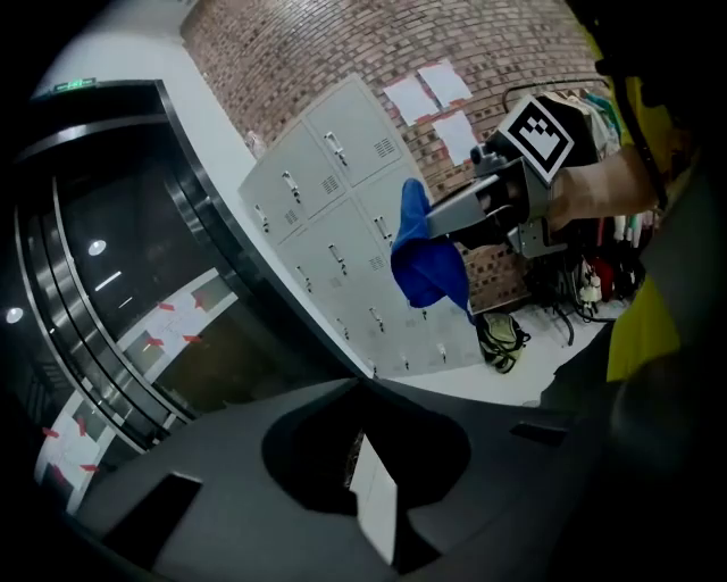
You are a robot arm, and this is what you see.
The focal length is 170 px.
**Find the distance between the lockers at (341,216) and the cloth at (426,259). [m] Digits only.**
0.719

**Which lies at the greater depth: the cloth at (426,259) or the lockers at (341,216)?**
lockers

**Would the surface at (333,152) be farther from the viewpoint than the surface at (375,267)? Write 1 for yes and 0 for no.**
0

